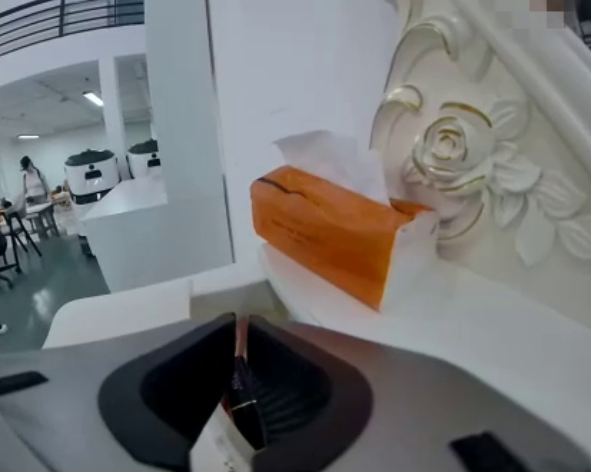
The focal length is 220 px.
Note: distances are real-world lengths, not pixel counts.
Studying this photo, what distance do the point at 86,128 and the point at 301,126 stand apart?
457.6cm

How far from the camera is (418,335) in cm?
12.1

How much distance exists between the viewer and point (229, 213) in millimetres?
873

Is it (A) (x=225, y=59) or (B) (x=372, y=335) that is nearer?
(B) (x=372, y=335)

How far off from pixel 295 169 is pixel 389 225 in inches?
4.19

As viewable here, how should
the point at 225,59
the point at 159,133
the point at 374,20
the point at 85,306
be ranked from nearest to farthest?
the point at 374,20 < the point at 85,306 < the point at 225,59 < the point at 159,133

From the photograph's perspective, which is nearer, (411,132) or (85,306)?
(411,132)

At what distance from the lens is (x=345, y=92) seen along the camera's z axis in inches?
8.89

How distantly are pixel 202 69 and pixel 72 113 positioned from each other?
4171mm

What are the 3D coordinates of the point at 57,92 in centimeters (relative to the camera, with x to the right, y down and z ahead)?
(-395.1, -238.4, 175.0)

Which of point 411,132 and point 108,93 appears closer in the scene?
point 411,132

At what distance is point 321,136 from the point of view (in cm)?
16.2

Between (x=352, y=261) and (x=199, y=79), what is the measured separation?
83.9cm

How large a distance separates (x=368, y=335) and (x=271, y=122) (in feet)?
1.323

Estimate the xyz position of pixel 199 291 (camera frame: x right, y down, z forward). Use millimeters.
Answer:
(-88, 54, 189)

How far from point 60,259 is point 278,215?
319.7 centimetres

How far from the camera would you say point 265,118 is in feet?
1.353

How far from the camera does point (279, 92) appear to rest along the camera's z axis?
0.338 metres

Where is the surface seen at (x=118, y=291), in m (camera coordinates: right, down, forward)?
(-0.767, 0.277, 0.756)

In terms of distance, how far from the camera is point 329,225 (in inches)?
5.75

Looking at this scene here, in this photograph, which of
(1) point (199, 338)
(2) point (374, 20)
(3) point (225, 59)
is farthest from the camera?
(3) point (225, 59)

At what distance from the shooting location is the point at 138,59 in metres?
1.836

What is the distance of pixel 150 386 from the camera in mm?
54
